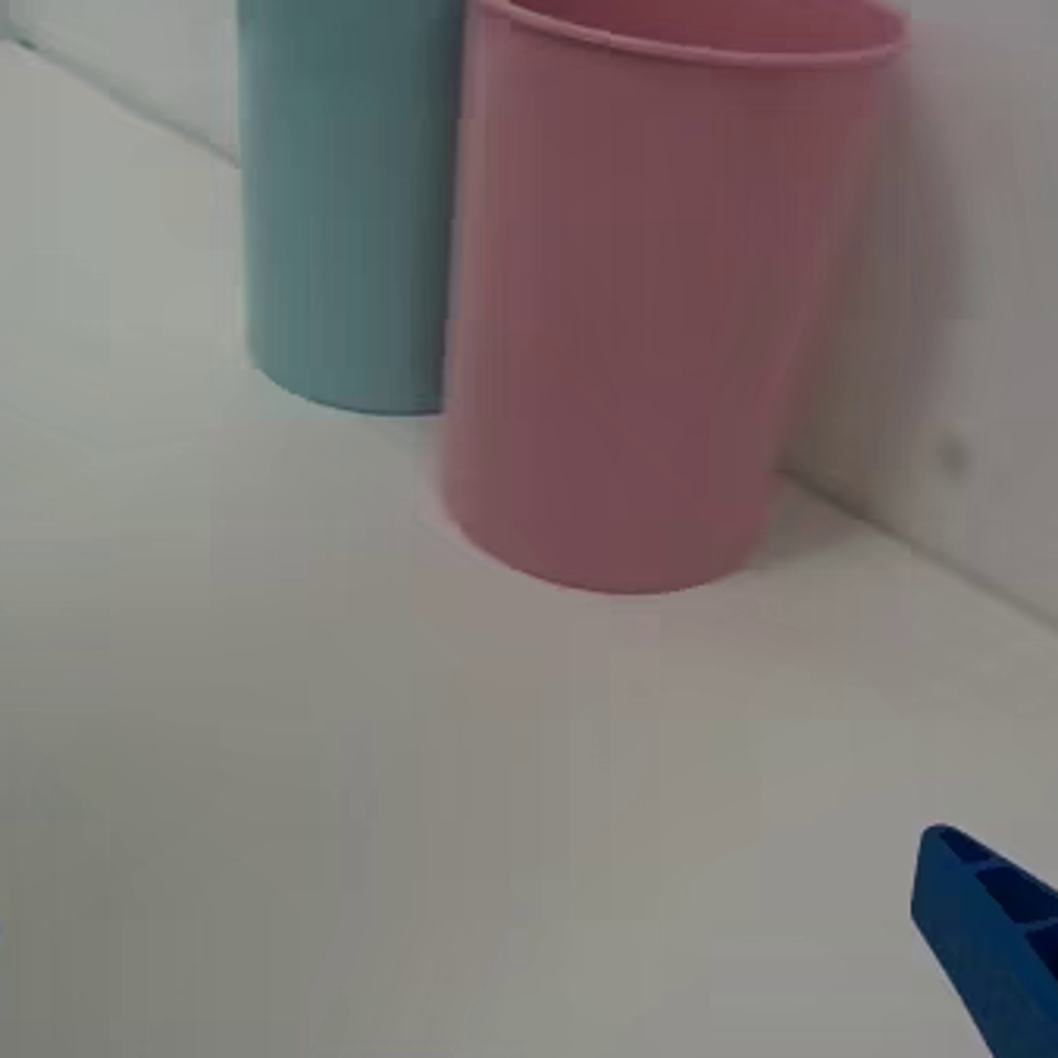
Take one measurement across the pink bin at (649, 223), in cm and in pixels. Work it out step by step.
Actual span ≈ 14.6 cm
Opposite edges: (454, 261), (832, 279)
Span in pixels = √((832 − 454)² + (279 − 261)²) = 378 px
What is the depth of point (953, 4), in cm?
46.9
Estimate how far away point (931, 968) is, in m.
0.376
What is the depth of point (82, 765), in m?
0.415
